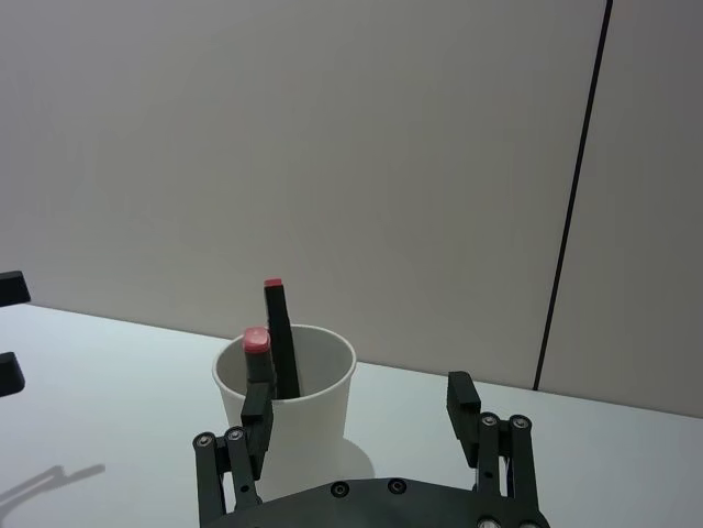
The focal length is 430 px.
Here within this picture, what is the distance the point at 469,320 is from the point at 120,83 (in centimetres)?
41.4

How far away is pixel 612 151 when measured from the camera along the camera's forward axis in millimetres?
326

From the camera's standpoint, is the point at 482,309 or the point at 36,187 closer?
the point at 482,309

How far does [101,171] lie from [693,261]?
1.856 feet

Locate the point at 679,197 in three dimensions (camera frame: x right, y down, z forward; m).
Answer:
(0.248, -0.051, 0.323)

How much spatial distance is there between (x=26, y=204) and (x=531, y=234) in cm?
56.3

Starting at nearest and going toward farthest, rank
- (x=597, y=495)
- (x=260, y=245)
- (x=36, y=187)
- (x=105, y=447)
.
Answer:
(x=597, y=495)
(x=105, y=447)
(x=260, y=245)
(x=36, y=187)

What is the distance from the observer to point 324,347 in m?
0.294

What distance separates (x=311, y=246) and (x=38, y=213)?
13.70 inches

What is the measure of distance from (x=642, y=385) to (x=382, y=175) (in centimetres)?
29.6

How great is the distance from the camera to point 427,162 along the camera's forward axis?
369 mm

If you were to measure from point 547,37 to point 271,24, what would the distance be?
0.222 m

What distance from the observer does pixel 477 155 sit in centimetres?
35.6

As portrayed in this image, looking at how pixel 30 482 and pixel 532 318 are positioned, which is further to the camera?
pixel 532 318

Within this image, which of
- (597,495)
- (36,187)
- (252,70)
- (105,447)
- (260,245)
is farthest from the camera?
(36,187)

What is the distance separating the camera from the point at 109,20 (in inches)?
16.00

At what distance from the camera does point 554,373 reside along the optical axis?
40.1cm

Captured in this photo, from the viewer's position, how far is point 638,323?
0.363 meters

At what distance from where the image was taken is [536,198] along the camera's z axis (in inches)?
13.91

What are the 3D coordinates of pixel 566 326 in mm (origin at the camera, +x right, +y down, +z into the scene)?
(193, 55, 382)

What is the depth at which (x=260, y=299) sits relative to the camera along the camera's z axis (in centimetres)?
47.0

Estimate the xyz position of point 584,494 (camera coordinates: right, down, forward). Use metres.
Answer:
(0.166, 0.162, 0.302)

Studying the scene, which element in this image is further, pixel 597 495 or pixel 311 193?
pixel 311 193
